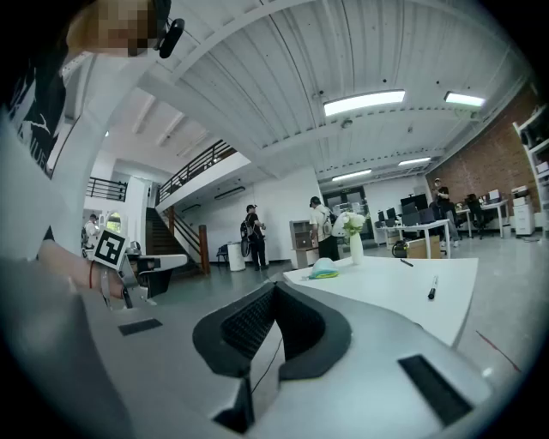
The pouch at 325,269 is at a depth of 0.61 metres.
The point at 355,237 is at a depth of 0.71 metres.
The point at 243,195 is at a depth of 4.14 metres.
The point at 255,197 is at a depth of 4.01 metres.
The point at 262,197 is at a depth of 3.92 metres.
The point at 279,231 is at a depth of 3.66 metres.
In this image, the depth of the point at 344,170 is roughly 3.77 metres.
